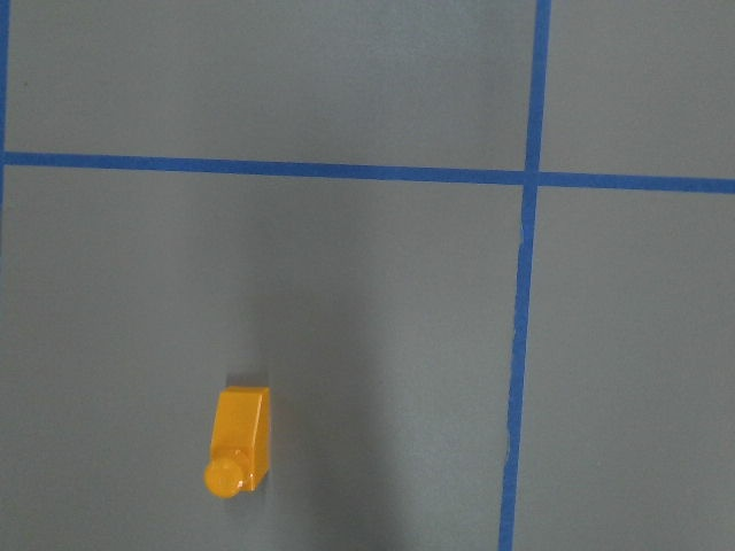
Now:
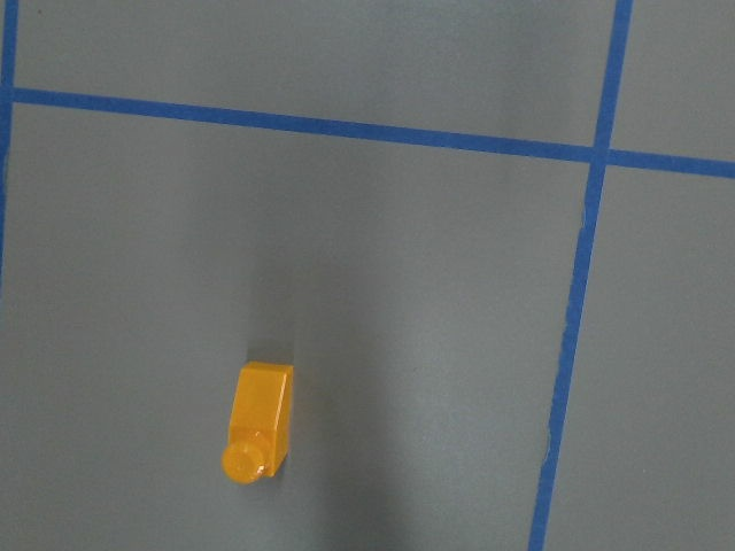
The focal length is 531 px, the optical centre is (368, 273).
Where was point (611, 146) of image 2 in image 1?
[540, 169]
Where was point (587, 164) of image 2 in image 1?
[521, 187]
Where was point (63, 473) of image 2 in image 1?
[63, 503]
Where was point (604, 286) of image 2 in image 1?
[546, 295]
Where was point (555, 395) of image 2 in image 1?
[511, 398]
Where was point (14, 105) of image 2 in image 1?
[5, 167]
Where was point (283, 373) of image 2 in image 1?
[259, 395]
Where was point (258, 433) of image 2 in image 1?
[239, 451]
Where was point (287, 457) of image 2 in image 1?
[269, 473]
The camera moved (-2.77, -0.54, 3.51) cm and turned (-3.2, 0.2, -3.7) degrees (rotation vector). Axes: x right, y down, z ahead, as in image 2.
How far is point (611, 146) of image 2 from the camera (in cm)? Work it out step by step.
Same point in image 1: (540, 169)
Lens distortion: small
With the camera's turn undone = (540, 169) rotated by (3.2, -0.2, 3.7) degrees = (547, 149)
Disparity in x = 547 - 611 = -64 px
Pixels from centre = 547 - 368 = 179 px
Depth = (focal length · move right - pixels from centre · move ahead) / disparity = (531 · (-2.77) - 179 · 3.51) / (-64) = (-1470.87 - 628.29) / (-64) = -2099.16 / (-64) = 32.8 cm
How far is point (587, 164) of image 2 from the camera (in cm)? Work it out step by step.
Same point in image 1: (521, 187)
Lens distortion: small
With the camera's turn undone = (521, 187) rotated by (3.2, -0.2, 3.7) degrees = (527, 167)
Disparity in x = 527 - 587 = -60 px
Pixels from centre = 527 - 368 = 159 px
Depth = (focal length · move right - pixels from centre · move ahead) / disparity = (531 · (-2.77) - 159 · 3.51) / (-60) = (-1470.87 - 558.09) / (-60) = -2028.96 / (-60) = 33.8 cm
